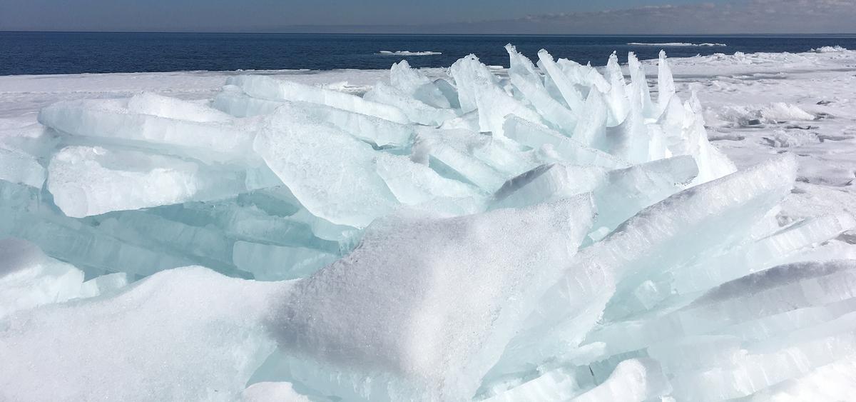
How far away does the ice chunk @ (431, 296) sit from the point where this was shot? 7.1 feet
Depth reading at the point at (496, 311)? 7.1 feet
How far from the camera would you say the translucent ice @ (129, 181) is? 8.9 feet
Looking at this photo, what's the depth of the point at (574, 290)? 7.5 feet
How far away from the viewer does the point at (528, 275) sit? 7.3 feet
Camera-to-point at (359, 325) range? 7.0 feet
